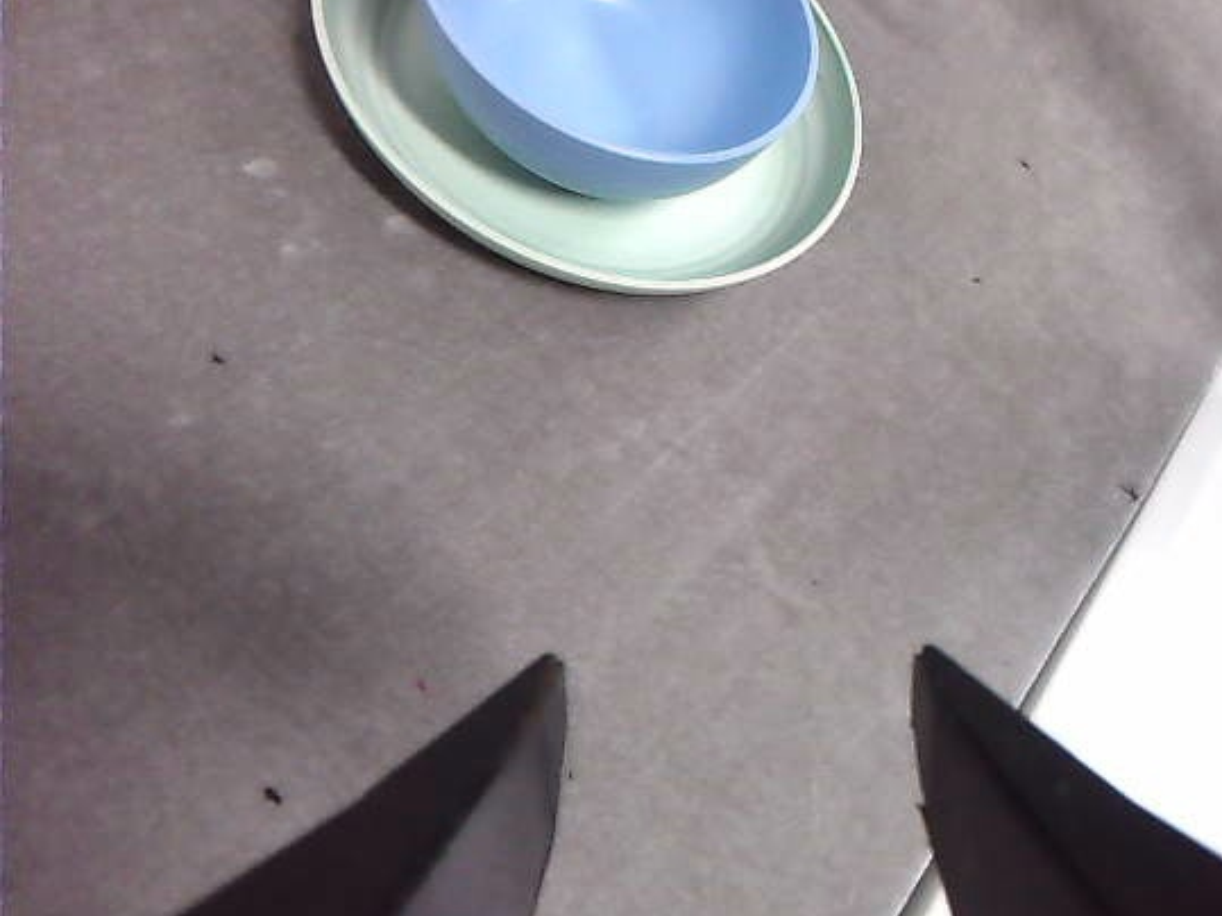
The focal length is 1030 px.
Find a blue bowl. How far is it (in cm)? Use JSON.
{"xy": [626, 30], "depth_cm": 40.1}
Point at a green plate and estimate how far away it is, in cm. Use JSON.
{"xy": [742, 227], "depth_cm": 38.6}
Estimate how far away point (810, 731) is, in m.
0.32
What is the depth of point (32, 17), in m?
0.32
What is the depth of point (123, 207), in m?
0.30
